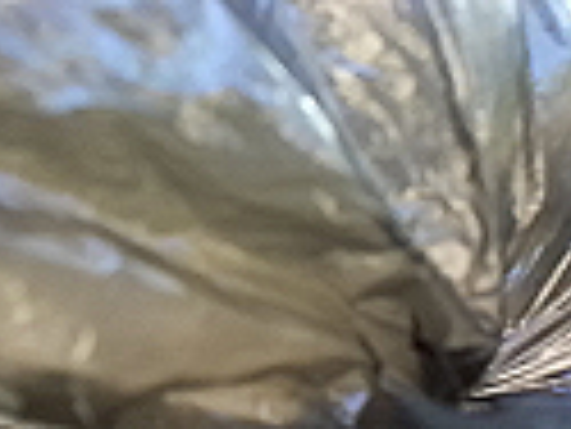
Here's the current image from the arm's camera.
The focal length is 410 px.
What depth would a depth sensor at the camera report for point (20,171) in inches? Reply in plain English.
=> The distance between the lens and point (20,171) is 3.7 inches.
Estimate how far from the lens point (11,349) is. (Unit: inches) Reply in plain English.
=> Point (11,349) appears at a camera distance of 3.6 inches.
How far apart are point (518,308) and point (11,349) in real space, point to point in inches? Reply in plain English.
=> The segment joining point (518,308) and point (11,349) has a length of 5.8 inches.
